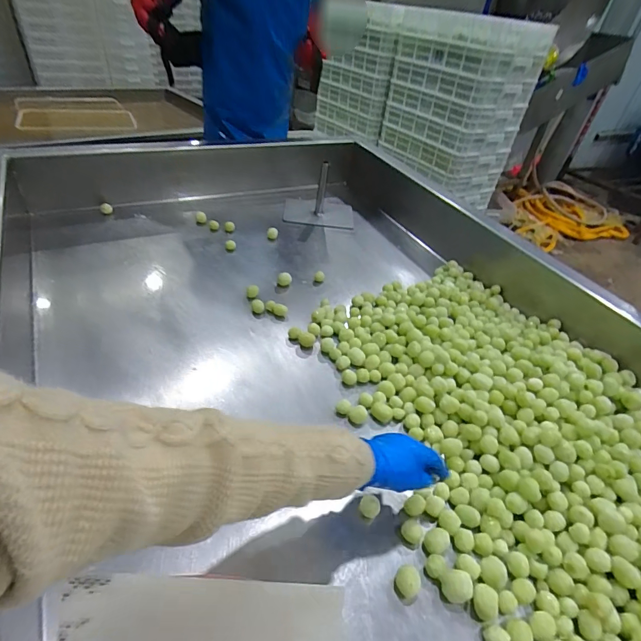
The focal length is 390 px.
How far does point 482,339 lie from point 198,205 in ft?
2.97

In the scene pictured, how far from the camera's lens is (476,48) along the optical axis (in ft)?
5.50

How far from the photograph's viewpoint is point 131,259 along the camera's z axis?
96.0 cm

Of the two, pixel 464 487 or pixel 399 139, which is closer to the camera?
pixel 464 487

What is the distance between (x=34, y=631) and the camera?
1.360ft

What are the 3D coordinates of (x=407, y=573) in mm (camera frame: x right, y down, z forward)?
(110, 318, 495)

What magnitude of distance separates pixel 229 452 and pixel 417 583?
0.34 metres

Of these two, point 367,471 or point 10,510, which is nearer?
point 10,510

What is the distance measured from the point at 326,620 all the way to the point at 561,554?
33.0cm

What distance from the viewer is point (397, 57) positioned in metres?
2.04

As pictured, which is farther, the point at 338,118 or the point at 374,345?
the point at 338,118

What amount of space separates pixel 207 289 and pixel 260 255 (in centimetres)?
18.9

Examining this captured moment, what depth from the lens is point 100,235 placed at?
3.316 feet

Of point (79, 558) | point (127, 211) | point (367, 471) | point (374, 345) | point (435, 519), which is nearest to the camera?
point (79, 558)

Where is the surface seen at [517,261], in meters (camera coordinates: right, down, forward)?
(0.526, -0.157, 1.049)

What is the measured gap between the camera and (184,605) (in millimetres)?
414

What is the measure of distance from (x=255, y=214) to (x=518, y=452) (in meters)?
0.92

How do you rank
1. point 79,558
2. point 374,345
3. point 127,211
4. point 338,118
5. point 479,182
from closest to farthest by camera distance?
point 79,558 → point 374,345 → point 127,211 → point 479,182 → point 338,118

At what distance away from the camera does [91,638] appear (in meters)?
0.41

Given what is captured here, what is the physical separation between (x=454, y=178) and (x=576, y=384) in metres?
1.46

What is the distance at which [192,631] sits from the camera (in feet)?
1.36

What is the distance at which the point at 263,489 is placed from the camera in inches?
13.49

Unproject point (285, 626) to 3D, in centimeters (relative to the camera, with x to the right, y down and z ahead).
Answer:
(-3.7, 32.4, 41.7)
